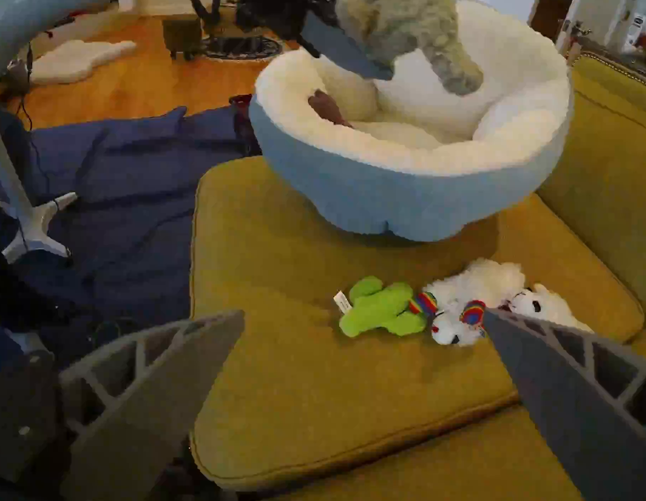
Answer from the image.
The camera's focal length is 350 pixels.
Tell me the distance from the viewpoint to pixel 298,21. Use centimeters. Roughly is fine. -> Pixel 298,21 sits about 27 centimeters away.
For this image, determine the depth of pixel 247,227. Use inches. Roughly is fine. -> It's roughly 22 inches from the lens.
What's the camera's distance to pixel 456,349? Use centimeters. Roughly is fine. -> It's about 42 centimeters away.
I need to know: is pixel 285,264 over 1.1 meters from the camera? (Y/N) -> N.
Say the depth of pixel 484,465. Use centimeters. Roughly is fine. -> About 33 centimeters from the camera.
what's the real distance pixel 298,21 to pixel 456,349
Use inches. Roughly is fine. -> Straight line: 16 inches.
